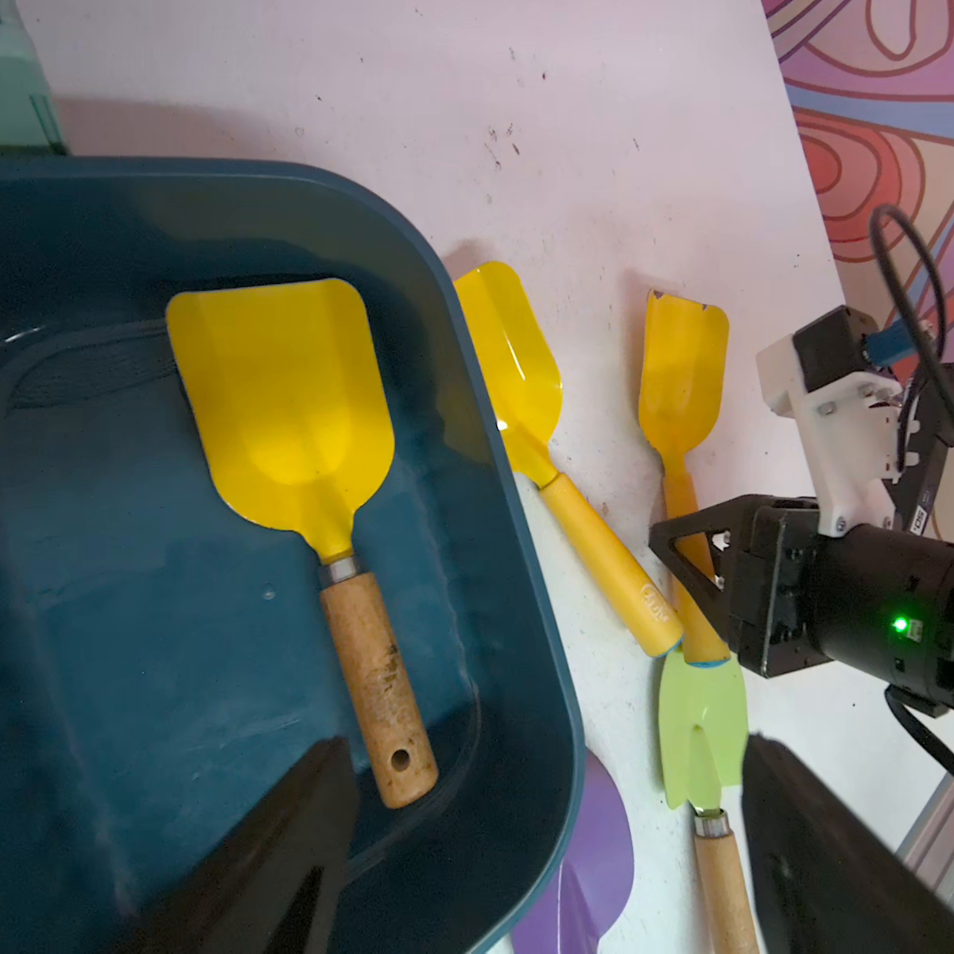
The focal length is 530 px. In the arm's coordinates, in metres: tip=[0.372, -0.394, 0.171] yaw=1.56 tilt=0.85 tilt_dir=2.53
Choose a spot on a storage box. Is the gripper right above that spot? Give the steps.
Storage box: at (26, 579)
Where the gripper would land: (365, 674)
Offset right in the picture: about -0.102 m
Offset up in the picture: about 0.032 m
Picture right, in the arm's axes = (cos(yaw), sin(yaw)) = (cos(1.56), sin(1.56)) = (0.011, 1.000)
Picture up, in the arm's axes = (-sin(yaw), cos(yaw)) = (-1.000, 0.011)
Move = offset right * picture right + offset up * picture up = -0.102 * (0.011, 1.000) + 0.032 * (-1.000, 0.011) = (-0.033, -0.102) m
Target = tip + move = (0.372, -0.394) + (-0.033, -0.102) = (0.339, -0.496) m
Distance to move = sqrt((-0.033)^2 + (-0.102)^2) = 0.107 m
Lined up (within 0.02 m)? 0.107 >= 0.02, so no
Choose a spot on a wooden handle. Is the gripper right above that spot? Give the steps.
Wooden handle: at (378, 681)
Where the gripper would land: (365, 674)
Offset right in the picture: about 0.005 m
Offset up in the picture: about -0.003 m
Picture right, in the arm's axes = (cos(yaw), sin(yaw)) = (cos(1.56), sin(1.56)) = (0.011, 1.000)
Picture up, in the arm's axes = (-sin(yaw), cos(yaw)) = (-1.000, 0.011)
Move = offset right * picture right + offset up * picture up = 0.005 * (0.011, 1.000) + (-0.003) * (-1.000, 0.011) = (0.003, 0.005) m
Target = tip + move = (0.372, -0.394) + (0.003, 0.005) = (0.375, -0.389) m
Distance to move = sqrt(0.003^2 + 0.005^2) = 0.006 m
Lined up (within 0.02 m)? 0.006 < 0.02, so yes
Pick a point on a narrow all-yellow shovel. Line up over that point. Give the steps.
Narrow all-yellow shovel: at (682, 372)
Where the gripper would land: (365, 674)
Offset right in the picture: about 0.177 m
Offset up in the picture: about 0.146 m
Picture right, in the arm's axes = (cos(yaw), sin(yaw)) = (cos(1.56), sin(1.56)) = (0.011, 1.000)
Picture up, in the arm's axes = (-sin(yaw), cos(yaw)) = (-1.000, 0.011)
Move = offset right * picture right + offset up * picture up = 0.177 * (0.011, 1.000) + 0.146 * (-1.000, 0.011) = (-0.144, 0.179) m
Target = tip + move = (0.372, -0.394) + (-0.144, 0.179) = (0.228, -0.215) m
Distance to move = sqrt((-0.144)^2 + 0.179^2) = 0.230 m
Lined up before moving (within 0.02 m)? 0.230 >= 0.02, so no
